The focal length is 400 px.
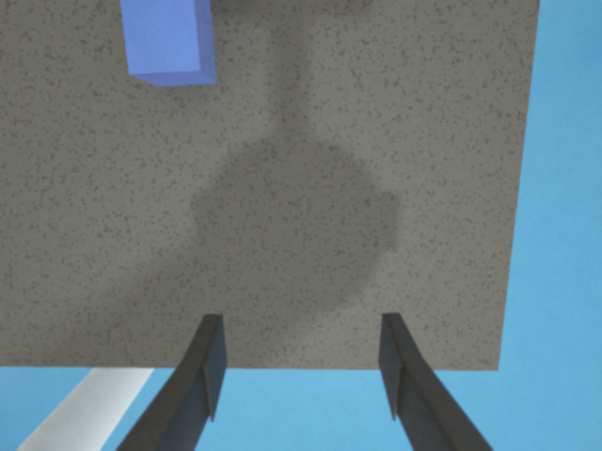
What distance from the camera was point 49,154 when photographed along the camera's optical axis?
29.7cm

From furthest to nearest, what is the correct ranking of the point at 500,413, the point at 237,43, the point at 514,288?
the point at 500,413 → the point at 514,288 → the point at 237,43

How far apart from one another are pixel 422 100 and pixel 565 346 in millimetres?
1303

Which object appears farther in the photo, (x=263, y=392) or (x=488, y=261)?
(x=263, y=392)

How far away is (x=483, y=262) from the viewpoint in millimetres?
313

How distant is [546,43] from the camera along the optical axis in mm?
1079

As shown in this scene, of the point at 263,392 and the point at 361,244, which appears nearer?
the point at 361,244

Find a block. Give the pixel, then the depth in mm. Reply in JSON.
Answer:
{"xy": [169, 41], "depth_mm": 238}

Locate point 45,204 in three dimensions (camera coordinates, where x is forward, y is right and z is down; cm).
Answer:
(30.4, -19.6, -1.6)

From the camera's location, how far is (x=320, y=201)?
0.997 ft

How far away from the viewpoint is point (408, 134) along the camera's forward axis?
0.965ft

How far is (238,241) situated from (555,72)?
1.169m

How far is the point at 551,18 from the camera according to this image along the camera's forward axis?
106.7cm

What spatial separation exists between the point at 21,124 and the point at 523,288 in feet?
4.285

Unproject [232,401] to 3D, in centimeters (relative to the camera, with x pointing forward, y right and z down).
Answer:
(128.6, -22.1, 57.3)

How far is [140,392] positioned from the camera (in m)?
1.280

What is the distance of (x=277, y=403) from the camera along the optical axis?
4.224 feet

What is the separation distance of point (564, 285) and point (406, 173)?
3.888ft
